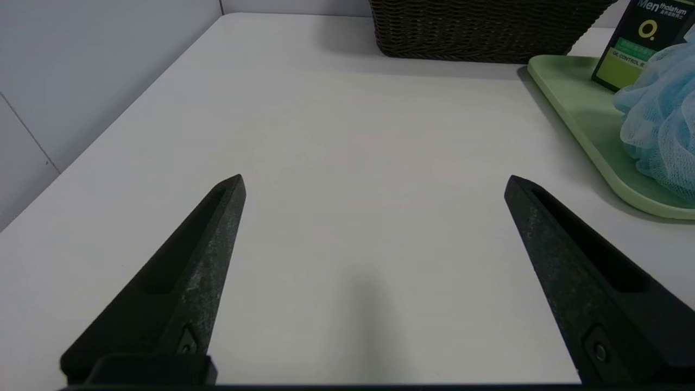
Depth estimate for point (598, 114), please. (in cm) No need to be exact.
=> 34 centimetres.
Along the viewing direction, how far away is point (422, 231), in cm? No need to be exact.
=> 24 centimetres.
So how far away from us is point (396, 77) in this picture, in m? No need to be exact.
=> 0.40 metres.
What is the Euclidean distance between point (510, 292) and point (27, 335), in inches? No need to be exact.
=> 10 inches.
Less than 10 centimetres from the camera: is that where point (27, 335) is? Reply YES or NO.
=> NO.
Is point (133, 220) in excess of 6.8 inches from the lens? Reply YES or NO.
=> YES.
